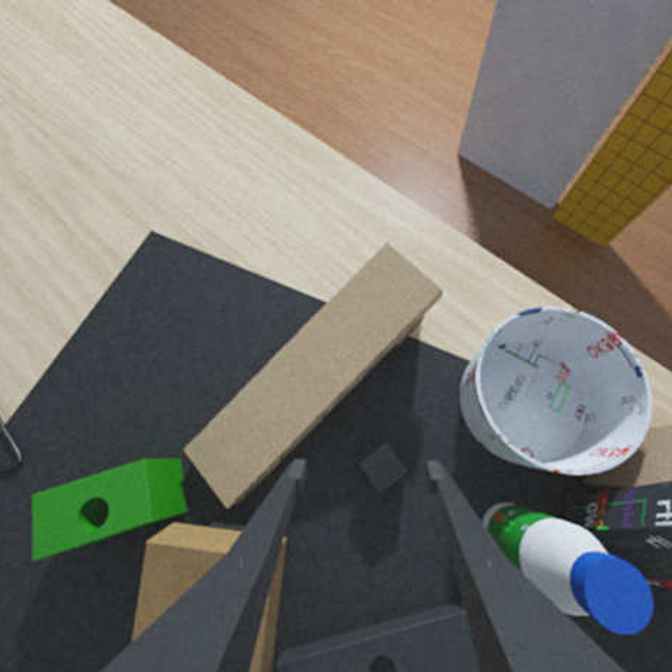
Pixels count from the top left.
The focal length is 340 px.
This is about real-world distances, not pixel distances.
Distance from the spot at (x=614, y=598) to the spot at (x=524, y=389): 18 cm
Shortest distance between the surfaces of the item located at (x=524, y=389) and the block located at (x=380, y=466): 7 cm
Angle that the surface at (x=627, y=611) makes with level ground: 0 degrees
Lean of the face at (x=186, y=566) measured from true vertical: 77 degrees
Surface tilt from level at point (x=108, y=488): 0 degrees
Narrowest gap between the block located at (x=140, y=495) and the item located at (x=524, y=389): 26 cm
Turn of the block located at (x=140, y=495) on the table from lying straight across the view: 16 degrees
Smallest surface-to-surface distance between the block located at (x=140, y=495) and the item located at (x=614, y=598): 25 cm
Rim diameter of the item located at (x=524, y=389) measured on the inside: 12 cm
